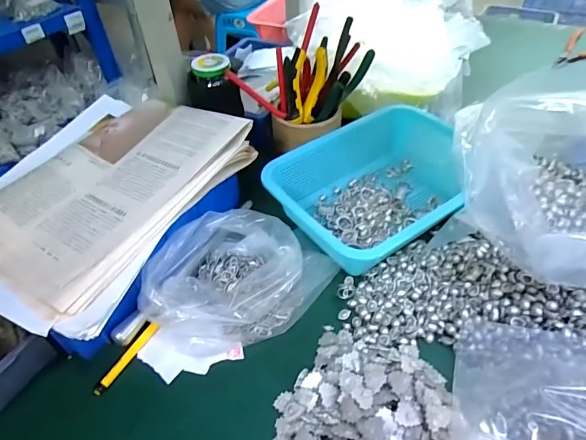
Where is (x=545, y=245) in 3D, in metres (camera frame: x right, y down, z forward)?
(0.243, 0.024, 0.405)

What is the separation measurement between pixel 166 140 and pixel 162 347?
228mm

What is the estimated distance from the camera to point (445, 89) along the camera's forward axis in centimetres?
61.8

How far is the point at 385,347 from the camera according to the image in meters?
0.413

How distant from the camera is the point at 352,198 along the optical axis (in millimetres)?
559

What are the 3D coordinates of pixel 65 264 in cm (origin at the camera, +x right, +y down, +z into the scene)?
(-20.4, 4.0, 36.2)

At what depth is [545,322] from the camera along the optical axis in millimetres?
392

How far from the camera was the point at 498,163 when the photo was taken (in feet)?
1.237

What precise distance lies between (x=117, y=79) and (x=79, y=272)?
5.493 feet

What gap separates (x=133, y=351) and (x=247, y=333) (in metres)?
0.118

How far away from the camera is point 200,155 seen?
0.440m

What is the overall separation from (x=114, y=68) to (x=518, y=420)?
1.880m

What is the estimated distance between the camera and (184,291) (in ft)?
1.400

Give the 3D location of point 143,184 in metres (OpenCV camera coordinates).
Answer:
(-0.157, -0.037, 0.422)

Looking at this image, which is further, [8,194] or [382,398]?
[8,194]

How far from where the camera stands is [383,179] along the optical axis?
583 millimetres

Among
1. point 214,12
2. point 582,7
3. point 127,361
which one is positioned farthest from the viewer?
point 582,7

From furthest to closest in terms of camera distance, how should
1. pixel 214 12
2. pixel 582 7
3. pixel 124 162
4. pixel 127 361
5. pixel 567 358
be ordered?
1. pixel 582 7
2. pixel 214 12
3. pixel 124 162
4. pixel 127 361
5. pixel 567 358

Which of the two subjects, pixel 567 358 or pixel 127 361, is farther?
pixel 127 361

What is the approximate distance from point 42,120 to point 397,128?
163.1cm

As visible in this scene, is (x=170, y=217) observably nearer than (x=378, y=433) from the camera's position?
No

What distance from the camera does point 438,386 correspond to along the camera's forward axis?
0.374m

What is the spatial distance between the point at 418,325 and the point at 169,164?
310mm
